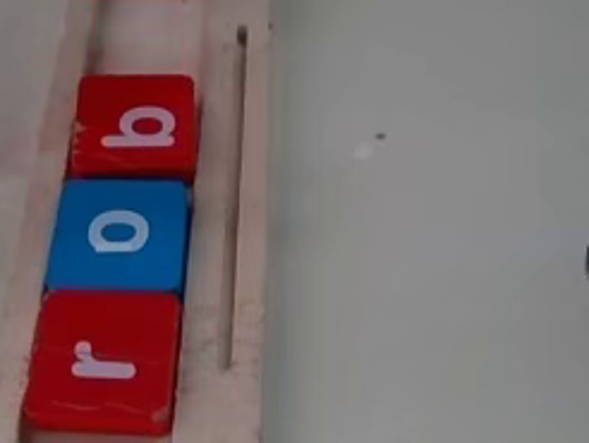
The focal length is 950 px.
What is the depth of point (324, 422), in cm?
19.4
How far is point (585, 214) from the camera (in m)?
0.223
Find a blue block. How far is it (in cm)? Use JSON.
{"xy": [120, 231], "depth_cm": 21.6}
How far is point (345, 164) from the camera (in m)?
0.233
